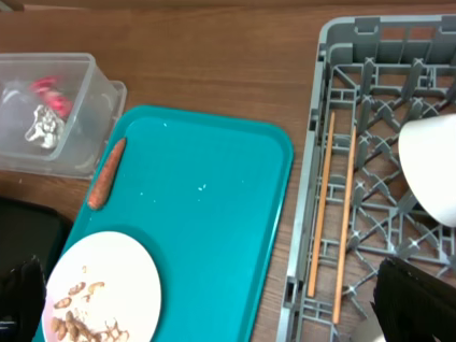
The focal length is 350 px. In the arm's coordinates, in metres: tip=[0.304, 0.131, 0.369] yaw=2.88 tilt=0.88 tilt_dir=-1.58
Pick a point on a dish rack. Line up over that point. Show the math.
Dish rack: at (409, 79)
Spot straight below the gripper: (290, 294)
Gap right in the image ≈ 0.166 m
Gap up in the image ≈ 0.250 m
Image right, in the arm's axes = (cos(yaw), sin(yaw)) = (cos(2.88), sin(2.88)) = (-0.966, 0.259)
Image up, in the arm's axes = (-sin(yaw), cos(yaw)) = (-0.259, -0.966)
Move = gap right * image right + gap up * image up = 0.166 * (-0.966, 0.259) + 0.250 * (-0.259, -0.966) = (-0.225, -0.199) m
Target = tip + move = (0.304, 0.131) + (-0.225, -0.199) = (0.079, -0.068) m
Distance to move = sqrt((-0.225)^2 + (-0.199)^2) = 0.300 m
Lined up before the move (within 0.02 m)? 0.300 >= 0.02, so no
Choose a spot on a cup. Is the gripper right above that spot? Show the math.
Cup: at (452, 159)
Spot straight below the gripper: (290, 294)
Gap right in the image ≈ 0.162 m
Gap up in the image ≈ 0.117 m
Image right, in the arm's axes = (cos(yaw), sin(yaw)) = (cos(2.88), sin(2.88)) = (-0.966, 0.259)
Image up, in the arm's axes = (-sin(yaw), cos(yaw)) = (-0.259, -0.966)
Move = gap right * image right + gap up * image up = 0.162 * (-0.966, 0.259) + 0.117 * (-0.259, -0.966) = (-0.187, -0.071) m
Target = tip + move = (0.304, 0.131) + (-0.187, -0.071) = (0.117, 0.060) m
Distance to move = sqrt((-0.187)^2 + (-0.071)^2) = 0.200 m
Lined up (within 0.02 m)? 0.200 >= 0.02, so no
